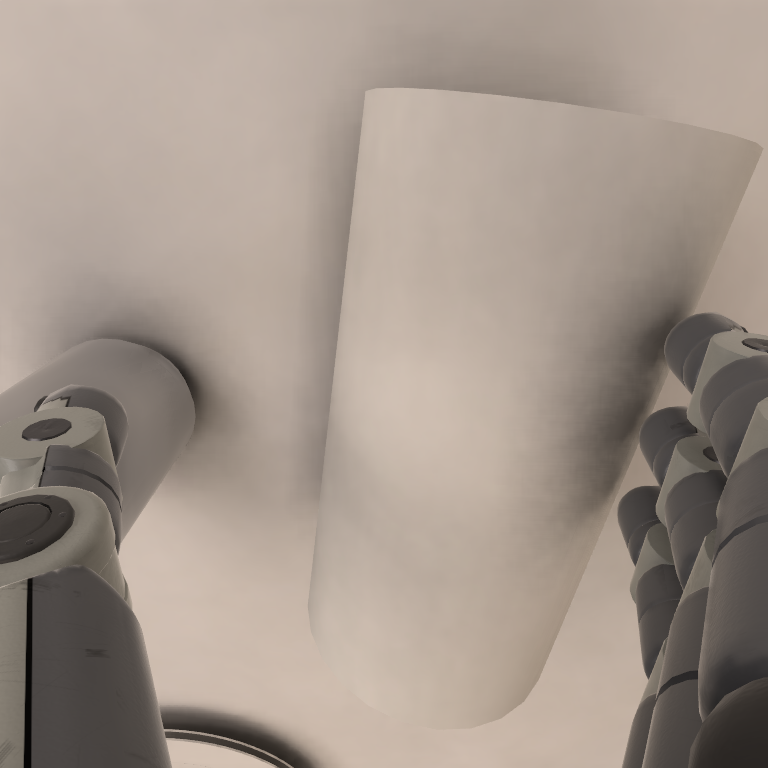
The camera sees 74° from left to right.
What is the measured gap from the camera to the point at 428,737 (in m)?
0.439

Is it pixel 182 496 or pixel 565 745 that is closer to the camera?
pixel 182 496

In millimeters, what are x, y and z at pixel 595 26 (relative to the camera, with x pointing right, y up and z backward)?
(92, 155, -219)

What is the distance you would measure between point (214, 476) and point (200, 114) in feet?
0.671

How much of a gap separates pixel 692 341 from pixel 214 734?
1.617ft

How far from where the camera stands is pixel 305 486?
0.325 m

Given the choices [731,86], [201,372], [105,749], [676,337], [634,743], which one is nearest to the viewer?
[105,749]

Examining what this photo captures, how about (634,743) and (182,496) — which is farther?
(182,496)

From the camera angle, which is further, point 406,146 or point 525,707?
point 525,707

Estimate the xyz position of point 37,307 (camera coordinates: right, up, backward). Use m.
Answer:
(-0.188, 0.041, -0.274)

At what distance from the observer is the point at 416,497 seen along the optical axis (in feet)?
0.577

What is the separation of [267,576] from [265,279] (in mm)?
213

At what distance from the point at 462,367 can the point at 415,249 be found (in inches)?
1.48

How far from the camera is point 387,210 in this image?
0.506 ft

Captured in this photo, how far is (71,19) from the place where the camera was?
0.718ft

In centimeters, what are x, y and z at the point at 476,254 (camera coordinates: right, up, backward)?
(2.5, 3.6, -13.9)

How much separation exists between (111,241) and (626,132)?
241mm

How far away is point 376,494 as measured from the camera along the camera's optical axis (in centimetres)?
18.6

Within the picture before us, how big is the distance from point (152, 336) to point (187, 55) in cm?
13.8

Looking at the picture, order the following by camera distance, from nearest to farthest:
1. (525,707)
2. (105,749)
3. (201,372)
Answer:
(105,749) < (201,372) < (525,707)

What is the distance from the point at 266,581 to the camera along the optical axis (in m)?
0.360

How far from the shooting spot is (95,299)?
0.272 metres

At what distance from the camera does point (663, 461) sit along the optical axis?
142 mm
